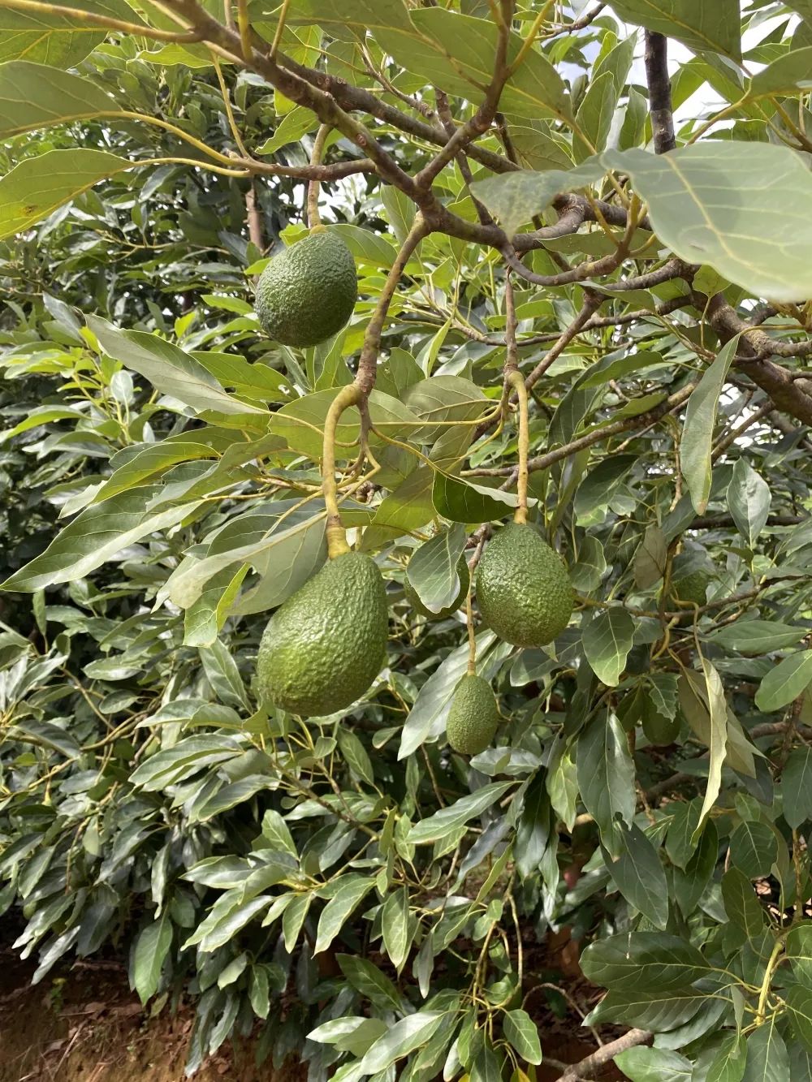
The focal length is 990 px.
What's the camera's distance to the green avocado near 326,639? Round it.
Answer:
61 cm
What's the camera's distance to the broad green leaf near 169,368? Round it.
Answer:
71 cm
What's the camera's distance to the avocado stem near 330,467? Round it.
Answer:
58 cm
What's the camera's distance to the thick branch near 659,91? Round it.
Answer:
78 cm
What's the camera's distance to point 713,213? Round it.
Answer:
41 cm
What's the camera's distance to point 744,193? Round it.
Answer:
42 cm
